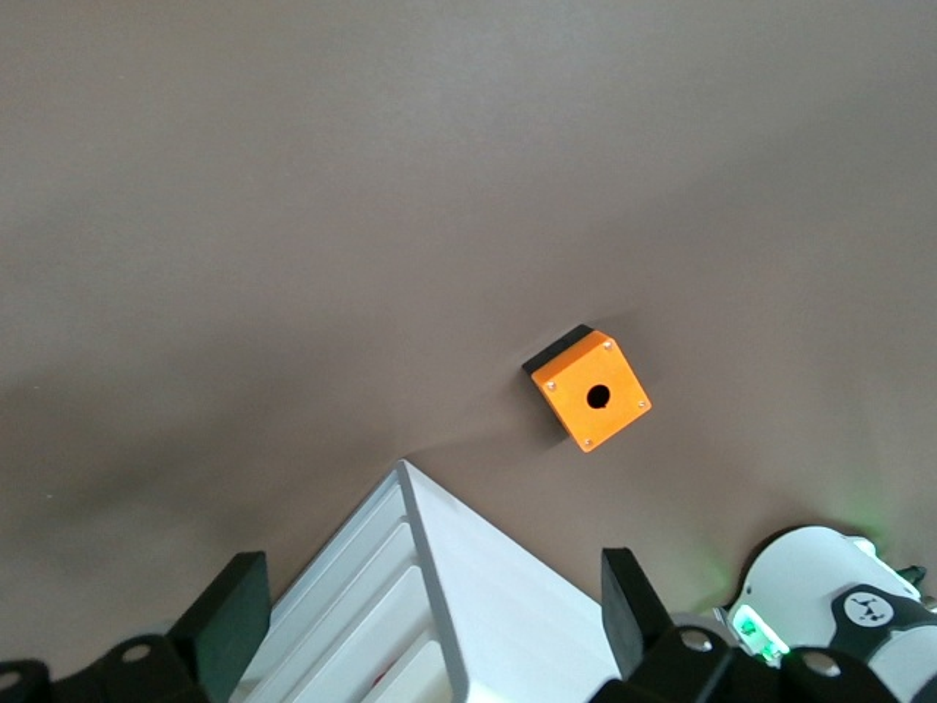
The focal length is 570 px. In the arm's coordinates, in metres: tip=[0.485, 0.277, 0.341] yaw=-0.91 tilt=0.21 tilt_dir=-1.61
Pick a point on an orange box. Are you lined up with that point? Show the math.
Orange box: at (583, 374)
Spot straight below the gripper: (392, 327)
Offset right in the image ~ 0.153 m
Offset up in the image ~ -0.035 m
Image right, in the arm's axes = (cos(yaw), sin(yaw)) = (cos(-0.91), sin(-0.91)) = (0.614, -0.790)
Image up, in the arm's axes = (-sin(yaw), cos(yaw)) = (0.790, 0.614)
Move = offset right * image right + offset up * image up = 0.153 * (0.614, -0.790) + (-0.035) * (0.790, 0.614) = (0.066, -0.142) m
Goal = tip + move = (0.485, 0.277) + (0.066, -0.142) = (0.551, 0.135) m
Distance to move = sqrt(0.066**2 + (-0.142)**2) = 0.157 m
Lined up (within 0.02 m)? 0.157 >= 0.02, so no
